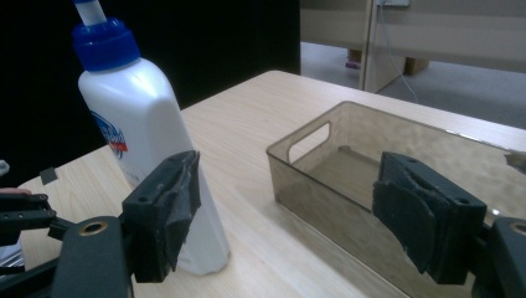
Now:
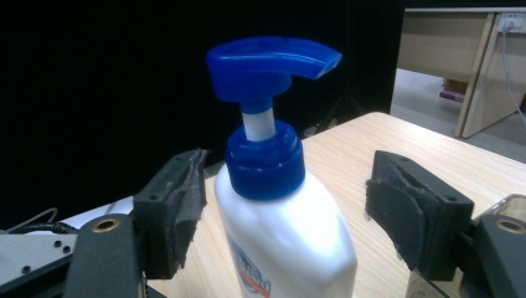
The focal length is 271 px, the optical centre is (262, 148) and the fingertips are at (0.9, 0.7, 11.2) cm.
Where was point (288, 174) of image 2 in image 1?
[118, 48]
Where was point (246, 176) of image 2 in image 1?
[85, 52]
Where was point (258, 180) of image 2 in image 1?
[94, 52]
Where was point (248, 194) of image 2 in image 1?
[93, 67]
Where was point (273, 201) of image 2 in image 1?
[113, 71]
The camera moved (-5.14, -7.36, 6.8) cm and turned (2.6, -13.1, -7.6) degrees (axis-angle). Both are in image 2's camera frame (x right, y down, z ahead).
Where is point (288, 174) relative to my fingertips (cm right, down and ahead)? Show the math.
Same point in image 1: (118, 48)
Lens distortion: small
With the camera's turn undone = (118, 48) rotated by (-2.6, 13.1, 7.6) degrees = (203, 57)
Disparity in y = 57 − 174 = -117 px
Pixels from centre = 57 − 148 = -91 px
Depth = (focal length × move down − pixels from centre × move ahead) ÷ disparity = (271 × (-7.36) − (-91) × 6.8) ÷ (-117) = (-1994.56 − (-618.8)) ÷ (-117) = -1375.76 ÷ (-117) = 11.8 cm
Right of the camera = (x − centre x) × depth ÷ focal length = (288 − 262) × 11.8 ÷ 271 = 1.1 cm
Down from the camera = (y − centre y) × depth ÷ focal length = (174 − 148) × 11.8 ÷ 271 = 1.1 cm
From the fingertips = (right, down, depth) − fingertips = (1.1, 1.1, 11.8) − (0.9, 0.7, 11.2) = (0.2, 0.4, 0.6) cm
Would closing now pinch that exact spot? yes
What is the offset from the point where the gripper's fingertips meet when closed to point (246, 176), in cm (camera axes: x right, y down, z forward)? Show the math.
Same point in image 1: (85, 52)
Lens distortion: small
With the camera's turn undone = (85, 52) rotated by (-2.6, 13.1, 7.6) degrees = (176, 59)
Disparity in y = 59 − 176 = -117 px
Pixels from centre = 59 − 148 = -89 px
Depth = (focal length × move down − pixels from centre × move ahead) ÷ disparity = (271 × (-7.36) − (-89) × 6.8) ÷ (-117) = (-1994.56 − (-605.2)) ÷ (-117) = -1389.36 ÷ (-117) = 11.9 cm
Right of the camera = (x − centre x) × depth ÷ focal length = (246 − 262) × 11.9 ÷ 271 = -0.7 cm
Down from the camera = (y − centre y) × depth ÷ focal length = (176 − 148) × 11.9 ÷ 271 = 1.2 cm
From the fingertips = (right, down, depth) − fingertips = (-0.7, 1.2, 11.9) − (0.9, 0.7, 11.2) = (-1.6, 0.5, 0.7) cm
Would closing now pinch that exact spot? yes
